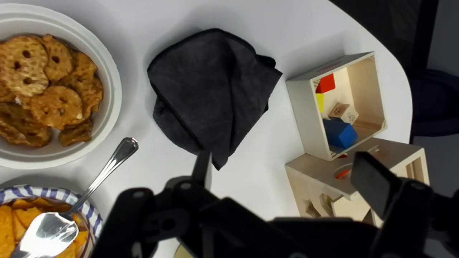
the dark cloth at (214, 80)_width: 0.152 meters.
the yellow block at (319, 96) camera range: 0.413 meters.
